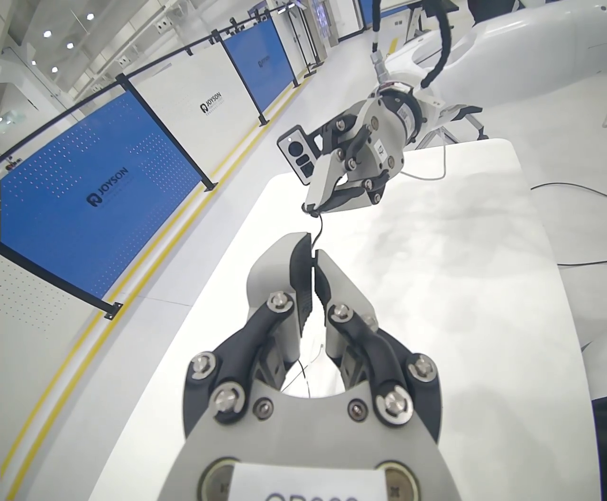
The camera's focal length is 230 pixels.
Prompt: What's the difference between how far the spot at pixel (74, 162) is and how far the spot at pixel (424, 221) is from the camera? No need to be exact.
Response: 1044 mm

Prompt: Which sits closer to the camera, the spot at pixel (275, 100) or the spot at pixel (364, 142), in this frame?
Response: The spot at pixel (364, 142)

Prompt: Could you estimate how far the spot at pixel (377, 179) is from the camera? No need to be exact.
Response: 193 mm

Prompt: Depth of the spot at pixel (433, 95) from the viewer? No need to be exact.
Response: 199 mm

Prompt: what is distance of the spot at pixel (308, 47) to the camera
No need to be exact.
Response: 4008 mm

Prompt: The spot at pixel (74, 162) from the spot at pixel (308, 47), distance? No need to be exact.
Response: 4372 mm

